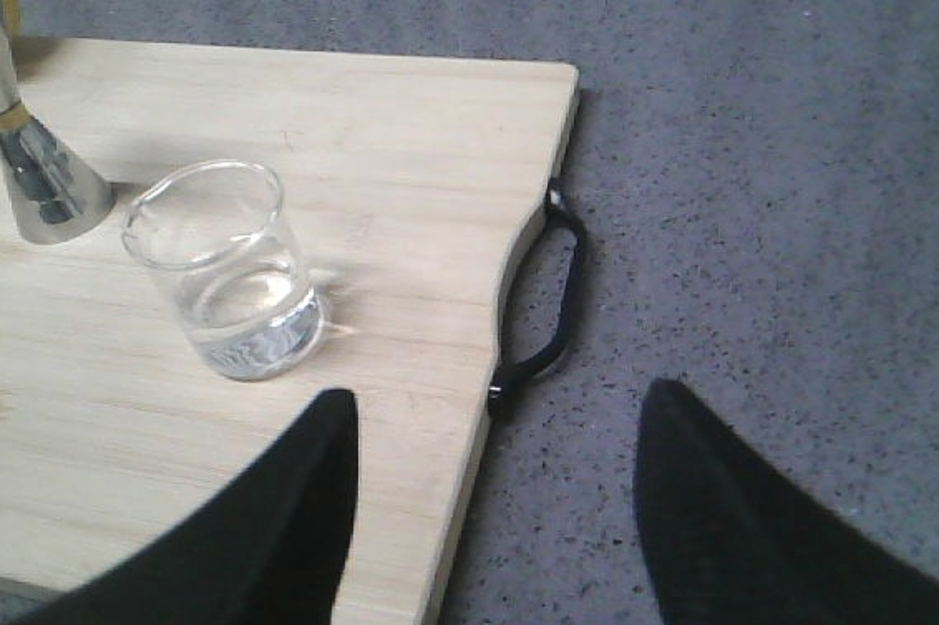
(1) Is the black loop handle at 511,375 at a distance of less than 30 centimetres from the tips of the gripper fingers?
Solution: Yes
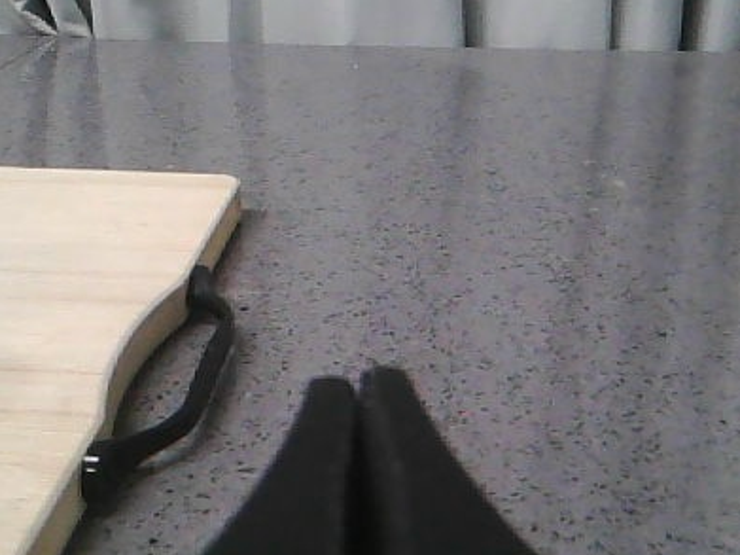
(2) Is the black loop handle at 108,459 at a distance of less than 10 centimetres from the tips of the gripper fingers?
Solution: No
